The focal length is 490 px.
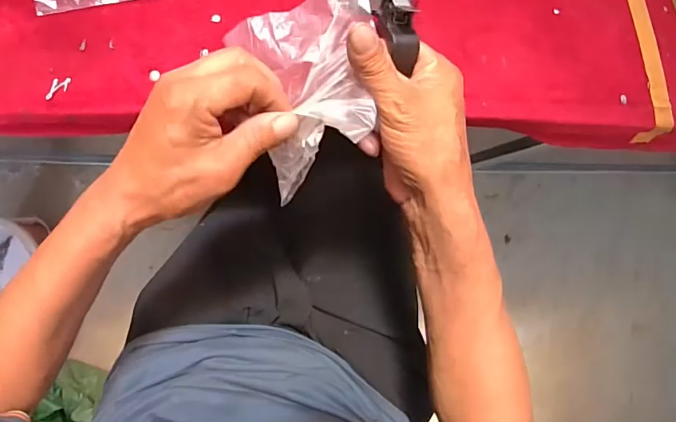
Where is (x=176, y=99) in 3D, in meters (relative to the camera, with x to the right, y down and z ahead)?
(-0.095, -0.066, 0.276)

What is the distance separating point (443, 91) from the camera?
320 mm

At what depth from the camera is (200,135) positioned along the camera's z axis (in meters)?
0.284

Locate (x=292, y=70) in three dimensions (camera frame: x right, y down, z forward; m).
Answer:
(-0.031, -0.099, 0.339)

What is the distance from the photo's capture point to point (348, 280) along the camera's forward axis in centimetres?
51.3

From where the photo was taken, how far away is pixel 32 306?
289 millimetres

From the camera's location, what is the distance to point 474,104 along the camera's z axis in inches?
17.89

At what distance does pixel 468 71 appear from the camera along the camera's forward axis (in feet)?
1.480

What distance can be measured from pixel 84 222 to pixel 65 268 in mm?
35

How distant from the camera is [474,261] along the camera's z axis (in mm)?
338

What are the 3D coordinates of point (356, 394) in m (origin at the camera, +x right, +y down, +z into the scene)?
(0.025, 0.177, 0.457)

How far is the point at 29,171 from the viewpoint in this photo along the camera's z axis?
1076mm

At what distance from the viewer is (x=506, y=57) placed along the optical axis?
1.507 feet
